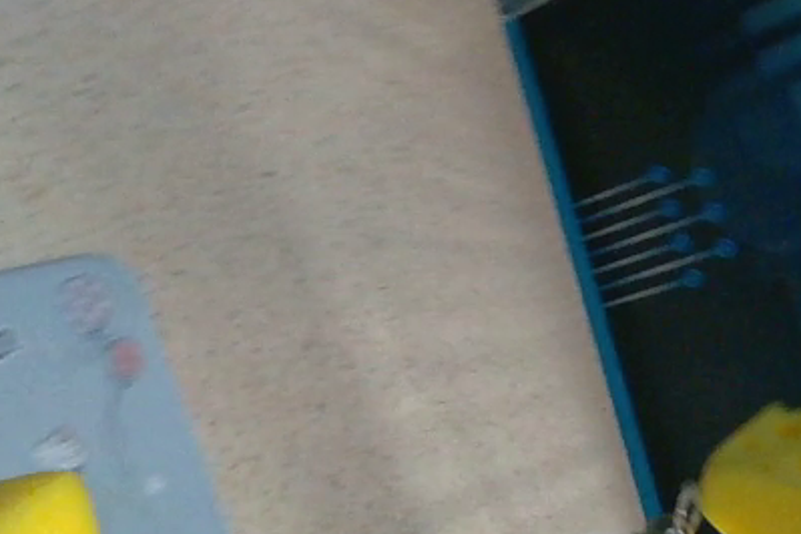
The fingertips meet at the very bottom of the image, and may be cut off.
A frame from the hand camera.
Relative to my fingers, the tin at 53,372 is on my left.
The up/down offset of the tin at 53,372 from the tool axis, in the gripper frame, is 56 millimeters down.
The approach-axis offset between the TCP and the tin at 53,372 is 99 millimeters.
